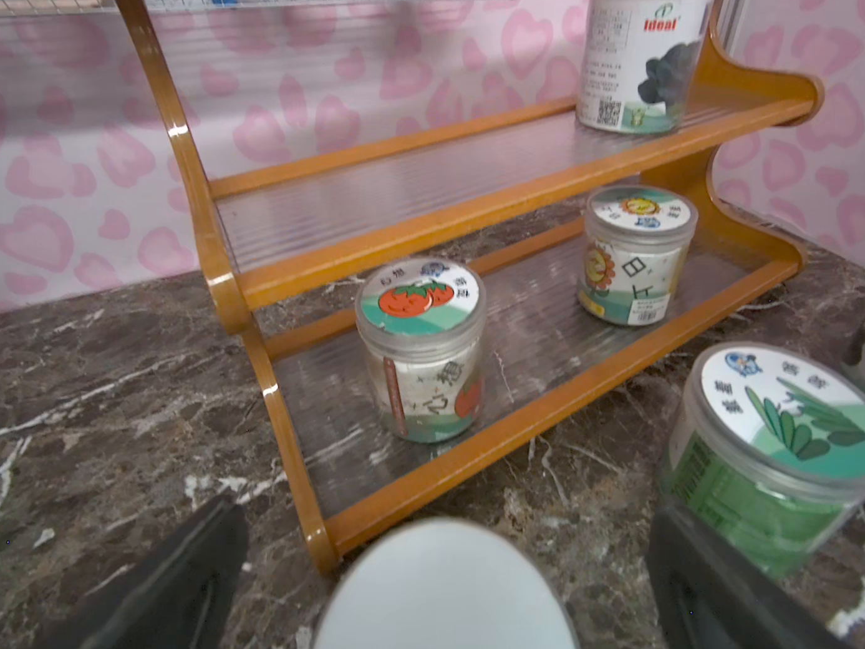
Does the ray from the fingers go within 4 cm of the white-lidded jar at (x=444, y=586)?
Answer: No
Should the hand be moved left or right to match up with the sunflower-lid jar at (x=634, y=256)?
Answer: right
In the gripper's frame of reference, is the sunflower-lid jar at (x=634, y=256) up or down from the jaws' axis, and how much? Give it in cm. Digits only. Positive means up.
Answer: -4.6
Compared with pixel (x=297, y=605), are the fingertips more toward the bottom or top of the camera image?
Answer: Top
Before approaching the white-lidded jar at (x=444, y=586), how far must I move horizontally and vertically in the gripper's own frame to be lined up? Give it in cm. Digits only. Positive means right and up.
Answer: 0.1, -6.5
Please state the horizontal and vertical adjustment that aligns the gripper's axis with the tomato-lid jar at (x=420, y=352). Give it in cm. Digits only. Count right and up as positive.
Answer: -1.2, -5.4
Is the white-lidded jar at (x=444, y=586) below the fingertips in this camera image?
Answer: Yes
